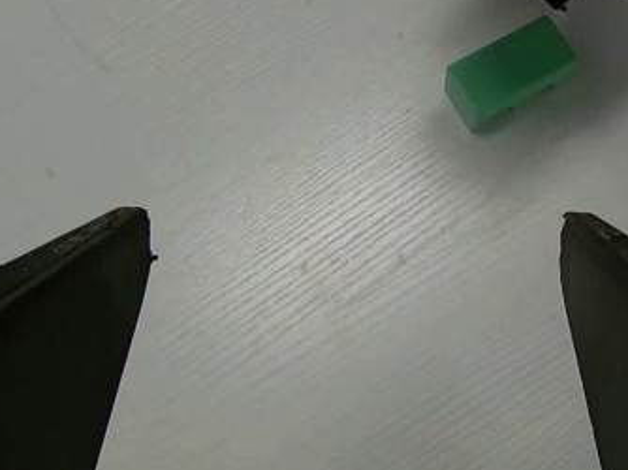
Q: Find the depth of the green block at (501,76). Don't use digits.
A: thirty-six centimetres
Q: Estimate the green block at (501,76)'s real width, not how big it looks in the image. Don't use digits.
A: three centimetres
Q: The length of the green block at (501,76) is what? Don't use digits.
A: six centimetres
